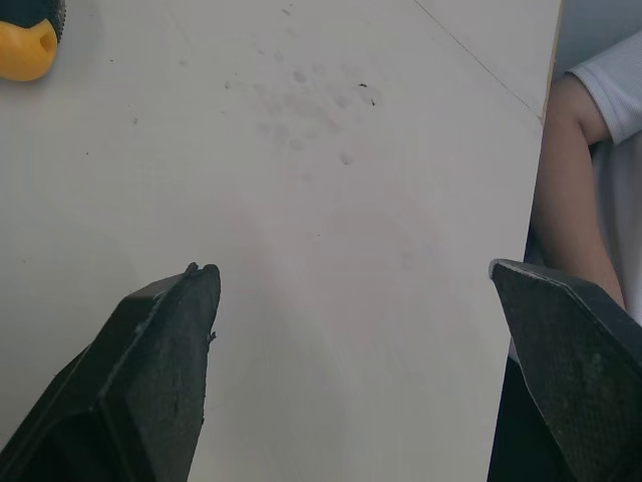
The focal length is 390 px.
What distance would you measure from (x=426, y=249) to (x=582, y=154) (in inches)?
16.26

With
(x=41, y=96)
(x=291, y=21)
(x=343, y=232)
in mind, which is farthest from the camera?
(x=291, y=21)

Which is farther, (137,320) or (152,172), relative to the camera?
(152,172)

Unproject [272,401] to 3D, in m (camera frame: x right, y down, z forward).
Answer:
(-0.016, 0.054, 0.133)

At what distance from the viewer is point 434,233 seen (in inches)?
8.41

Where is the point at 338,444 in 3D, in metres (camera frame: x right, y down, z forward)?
(0.006, 0.072, 0.140)

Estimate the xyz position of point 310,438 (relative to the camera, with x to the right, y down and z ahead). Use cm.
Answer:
(-0.3, 6.7, 13.5)

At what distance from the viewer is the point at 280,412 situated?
13.2 centimetres

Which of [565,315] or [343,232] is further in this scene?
[343,232]

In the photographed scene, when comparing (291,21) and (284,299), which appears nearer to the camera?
(284,299)

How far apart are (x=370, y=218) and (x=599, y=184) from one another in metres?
0.461

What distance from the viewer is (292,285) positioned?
0.158 metres

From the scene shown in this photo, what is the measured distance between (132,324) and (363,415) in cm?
11.1

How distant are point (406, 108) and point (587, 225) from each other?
0.344m

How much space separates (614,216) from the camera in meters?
0.476

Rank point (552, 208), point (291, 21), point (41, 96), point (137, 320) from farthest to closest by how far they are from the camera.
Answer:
point (552, 208) → point (291, 21) → point (41, 96) → point (137, 320)

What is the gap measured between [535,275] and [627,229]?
1.606ft

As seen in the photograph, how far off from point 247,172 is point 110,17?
8.6 centimetres

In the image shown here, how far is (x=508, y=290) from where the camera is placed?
94mm

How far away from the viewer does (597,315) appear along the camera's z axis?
0.214 feet

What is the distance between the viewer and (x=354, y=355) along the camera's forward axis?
0.521 ft

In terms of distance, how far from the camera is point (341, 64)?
0.759 feet

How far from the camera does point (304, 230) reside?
17.3 centimetres
